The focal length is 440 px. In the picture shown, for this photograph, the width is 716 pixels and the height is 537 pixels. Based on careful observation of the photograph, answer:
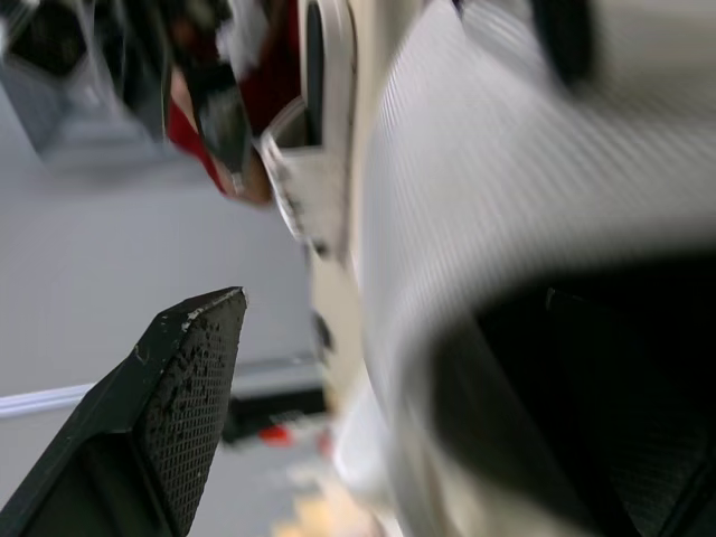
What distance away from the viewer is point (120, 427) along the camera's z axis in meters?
0.056

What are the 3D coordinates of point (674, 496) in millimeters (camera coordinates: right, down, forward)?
(45, 32, 62)

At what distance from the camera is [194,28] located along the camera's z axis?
191mm

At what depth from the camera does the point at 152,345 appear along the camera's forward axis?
0.223ft

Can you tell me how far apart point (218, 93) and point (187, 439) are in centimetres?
15.9

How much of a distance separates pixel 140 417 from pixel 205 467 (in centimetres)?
2.4

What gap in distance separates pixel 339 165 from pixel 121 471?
0.362m

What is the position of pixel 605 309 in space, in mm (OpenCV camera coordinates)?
(43, 7, 77)

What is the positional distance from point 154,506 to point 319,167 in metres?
0.361

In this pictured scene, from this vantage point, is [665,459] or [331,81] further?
[331,81]

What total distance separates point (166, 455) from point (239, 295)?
41 mm

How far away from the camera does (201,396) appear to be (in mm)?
74

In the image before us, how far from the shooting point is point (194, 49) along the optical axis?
0.189 m

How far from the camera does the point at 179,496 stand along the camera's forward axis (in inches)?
2.62

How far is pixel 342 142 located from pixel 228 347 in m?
0.323

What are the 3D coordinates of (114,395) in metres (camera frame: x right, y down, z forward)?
(-0.034, 0.017, 0.060)

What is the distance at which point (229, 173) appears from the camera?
18.7 cm

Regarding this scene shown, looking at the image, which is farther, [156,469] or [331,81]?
[331,81]

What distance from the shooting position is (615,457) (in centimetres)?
7.5

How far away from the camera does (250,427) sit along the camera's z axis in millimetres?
639
